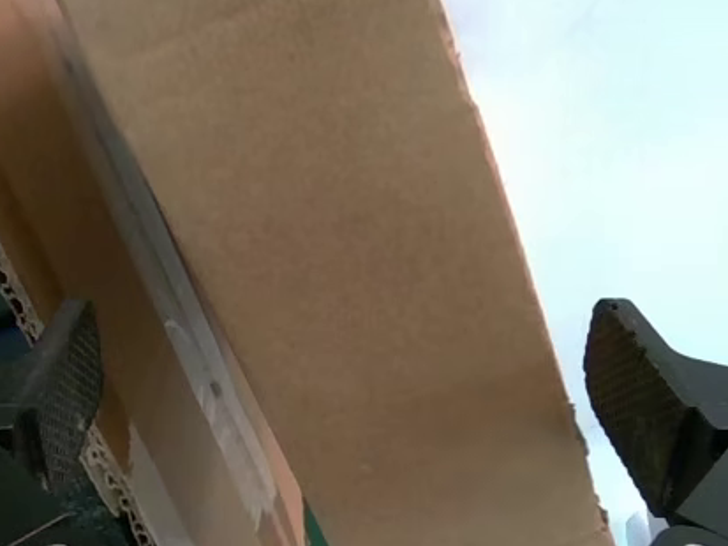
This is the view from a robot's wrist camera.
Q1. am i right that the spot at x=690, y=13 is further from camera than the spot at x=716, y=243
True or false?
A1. False

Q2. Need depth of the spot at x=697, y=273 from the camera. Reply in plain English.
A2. I'd say 39.8 centimeters.

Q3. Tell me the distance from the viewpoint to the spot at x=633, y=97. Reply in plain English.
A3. The depth is 35.1 centimeters.

